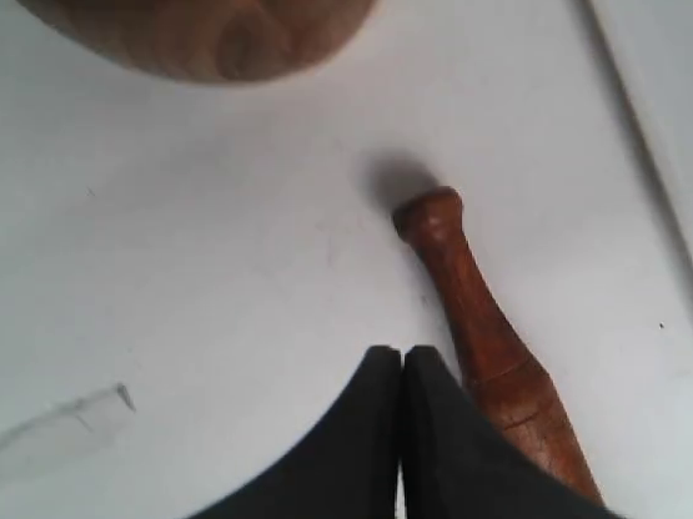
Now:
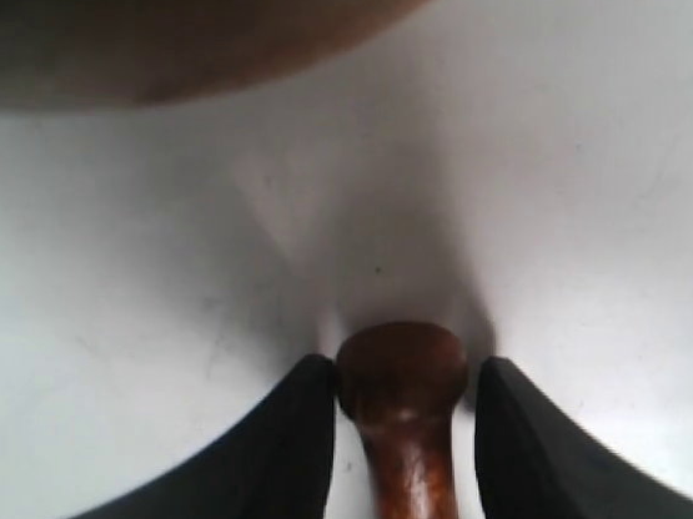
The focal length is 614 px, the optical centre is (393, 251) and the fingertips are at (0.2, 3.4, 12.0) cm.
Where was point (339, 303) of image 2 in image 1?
[384, 202]
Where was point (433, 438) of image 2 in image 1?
[453, 228]
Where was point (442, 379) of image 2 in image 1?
[449, 206]
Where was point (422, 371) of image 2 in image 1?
[435, 204]
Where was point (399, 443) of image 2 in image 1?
[434, 235]
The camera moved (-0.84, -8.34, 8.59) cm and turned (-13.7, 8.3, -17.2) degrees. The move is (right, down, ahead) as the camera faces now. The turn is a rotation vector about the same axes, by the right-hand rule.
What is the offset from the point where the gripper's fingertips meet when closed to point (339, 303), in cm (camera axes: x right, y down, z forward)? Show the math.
In image 1: (384, 202)
Lens distortion: small
Without the rotation = (384, 202) rotated by (13.7, -8.3, 17.2) degrees = (331, 35)
Parallax in y = 35 - 303 = -268 px
Pixels from centre = 35 - 251 = -216 px
Depth = (focal length * move down - pixels from centre * move ahead) / parallax = (614 * (-8.34) - (-216) * 8.59) / (-268) = (-5120.76 - (-1855.44)) / (-268) = -3265.32 / (-268) = 12.2 cm
Right of the camera = (x - centre x) * depth / focal length = (339 - 393) * 12.2 / 614 = -1.1 cm
Down from the camera = (y - centre y) * depth / focal length = (303 - 251) * 12.2 / 614 = 1.0 cm
From the fingertips = (right, down, depth) - fingertips = (-1.1, 1.0, 12.2) - (0.2, 3.4, 12.0) = (-1.3, -2.4, 0.2) cm
Between the fingers? no
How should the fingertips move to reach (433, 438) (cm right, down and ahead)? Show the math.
In image 1: (453, 228)
Lens distortion: small
Without the rotation = (453, 228) rotated by (13.7, -8.3, 17.2) degrees = (392, 85)
Parallax in y = 85 - 438 = -353 px
Pixels from centre = 85 - 251 = -166 px
Depth = (focal length * move down - pixels from centre * move ahead) / parallax = (614 * (-8.34) - (-166) * 8.59) / (-353) = (-5120.76 - (-1425.94)) / (-353) = -3694.82 / (-353) = 10.5 cm
Right of the camera = (x - centre x) * depth / focal length = (433 - 393) * 10.5 / 614 = 0.7 cm
Down from the camera = (y - centre y) * depth / focal length = (438 - 251) * 10.5 / 614 = 3.2 cm
From the fingertips = (right, down, depth) - fingertips = (0.7, 3.2, 10.5) - (0.2, 3.4, 12.0) = (0.5, -0.2, -1.5) cm
Between the fingers? yes
